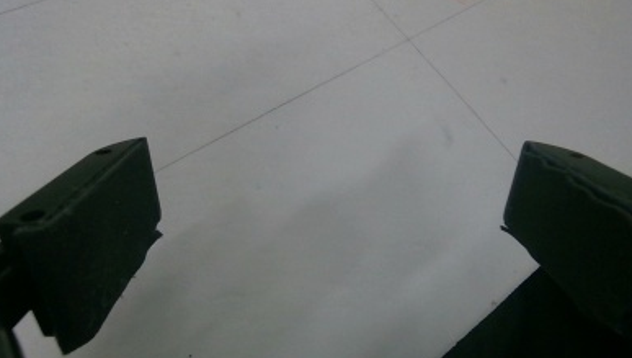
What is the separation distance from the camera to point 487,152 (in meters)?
0.15

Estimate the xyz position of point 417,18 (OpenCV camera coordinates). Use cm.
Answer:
(4.8, -7.7, 17.1)

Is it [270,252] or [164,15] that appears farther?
[164,15]

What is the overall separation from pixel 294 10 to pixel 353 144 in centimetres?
7.1

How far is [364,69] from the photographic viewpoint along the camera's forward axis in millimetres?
155

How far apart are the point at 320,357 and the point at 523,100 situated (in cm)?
14.1

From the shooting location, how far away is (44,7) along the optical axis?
0.14m

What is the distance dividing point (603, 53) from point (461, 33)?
7.7 cm

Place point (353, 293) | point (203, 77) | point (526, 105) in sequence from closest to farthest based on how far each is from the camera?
point (353, 293) → point (203, 77) → point (526, 105)

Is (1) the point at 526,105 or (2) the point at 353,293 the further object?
(1) the point at 526,105

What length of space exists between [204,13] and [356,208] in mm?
106

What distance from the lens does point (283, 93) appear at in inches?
5.68

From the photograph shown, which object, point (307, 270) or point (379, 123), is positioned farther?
point (379, 123)

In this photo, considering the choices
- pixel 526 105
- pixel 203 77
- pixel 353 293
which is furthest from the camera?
pixel 526 105

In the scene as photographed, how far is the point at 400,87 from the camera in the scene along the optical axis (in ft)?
0.51

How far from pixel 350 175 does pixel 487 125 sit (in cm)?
6.8

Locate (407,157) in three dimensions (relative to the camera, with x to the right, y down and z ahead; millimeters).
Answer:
(36, -8, 142)

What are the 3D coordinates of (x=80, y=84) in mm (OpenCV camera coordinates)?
(-89, -36, 132)

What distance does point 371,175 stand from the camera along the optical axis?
137 mm

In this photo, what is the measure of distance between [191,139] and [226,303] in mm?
60

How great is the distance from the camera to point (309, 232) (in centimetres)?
12.4

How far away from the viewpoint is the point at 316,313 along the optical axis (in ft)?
0.38

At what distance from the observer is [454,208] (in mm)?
137
